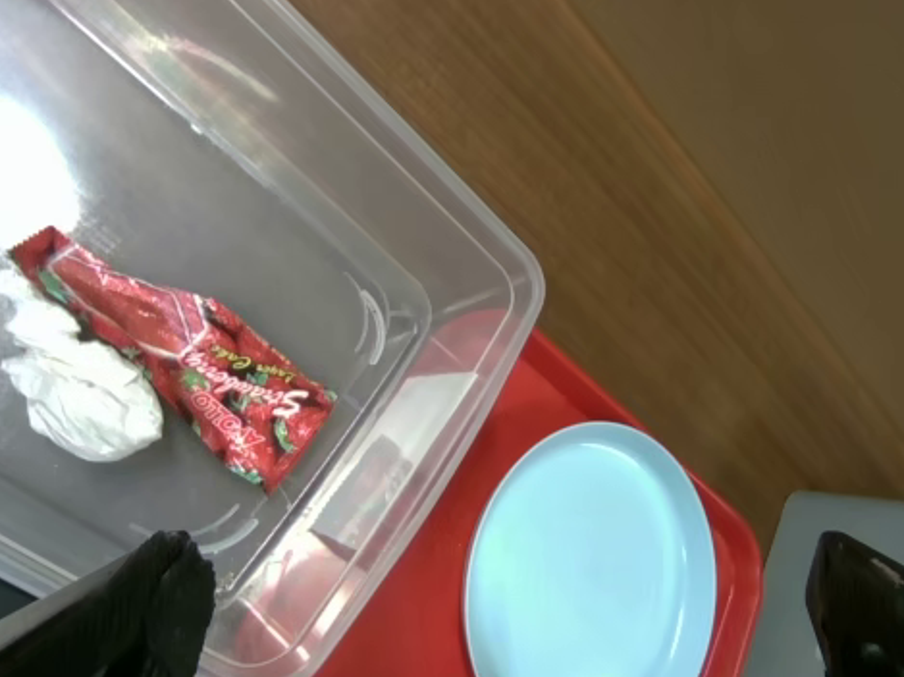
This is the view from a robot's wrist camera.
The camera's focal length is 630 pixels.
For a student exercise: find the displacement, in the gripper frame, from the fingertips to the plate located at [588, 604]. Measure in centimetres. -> 5 centimeters right, 23 centimeters down and 19 centimeters forward, relative to the hand.
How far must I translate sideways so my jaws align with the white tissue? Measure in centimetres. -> It's 15 centimeters left.
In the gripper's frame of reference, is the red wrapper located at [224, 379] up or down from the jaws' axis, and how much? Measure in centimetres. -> In the end effector's frame, the vertical correction needed to align with the red wrapper located at [224, 379] is 6 centimeters down.
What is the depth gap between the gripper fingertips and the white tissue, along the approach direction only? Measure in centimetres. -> 12 centimeters ahead.
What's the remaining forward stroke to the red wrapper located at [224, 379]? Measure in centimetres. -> Around 16 centimeters to go.
